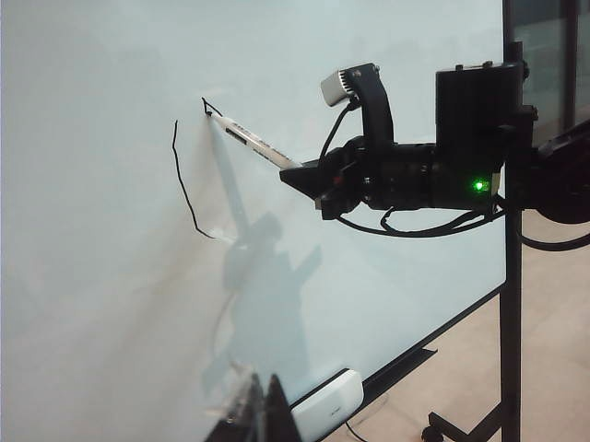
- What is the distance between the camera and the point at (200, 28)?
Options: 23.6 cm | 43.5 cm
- 43.5 cm
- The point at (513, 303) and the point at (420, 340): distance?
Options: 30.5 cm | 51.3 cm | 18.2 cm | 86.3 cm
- 30.5 cm
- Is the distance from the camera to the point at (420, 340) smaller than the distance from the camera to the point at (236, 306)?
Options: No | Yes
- No
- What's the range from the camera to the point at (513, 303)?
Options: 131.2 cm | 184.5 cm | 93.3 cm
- 93.3 cm
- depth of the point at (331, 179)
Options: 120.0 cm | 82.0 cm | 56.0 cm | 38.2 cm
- 38.2 cm
